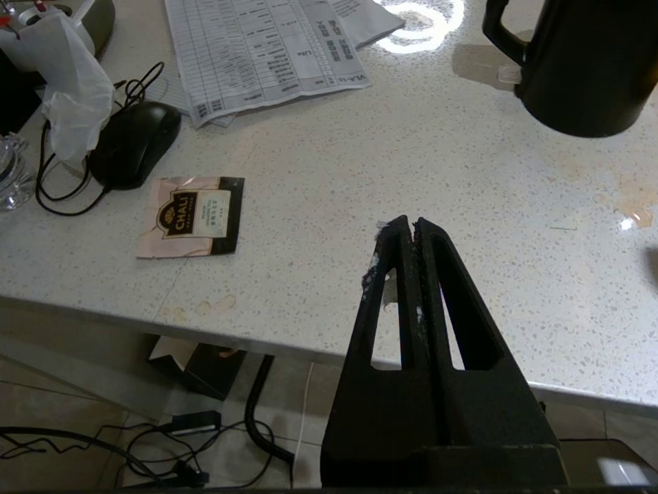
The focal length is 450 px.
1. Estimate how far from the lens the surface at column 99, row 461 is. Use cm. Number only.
116.0
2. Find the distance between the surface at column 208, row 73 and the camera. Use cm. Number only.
53.0
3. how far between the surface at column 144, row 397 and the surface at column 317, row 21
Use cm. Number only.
96.3
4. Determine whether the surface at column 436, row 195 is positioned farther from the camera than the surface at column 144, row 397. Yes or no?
no
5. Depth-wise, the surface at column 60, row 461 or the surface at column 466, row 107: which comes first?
surface at column 466, row 107
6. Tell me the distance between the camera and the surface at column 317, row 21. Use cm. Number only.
57.2
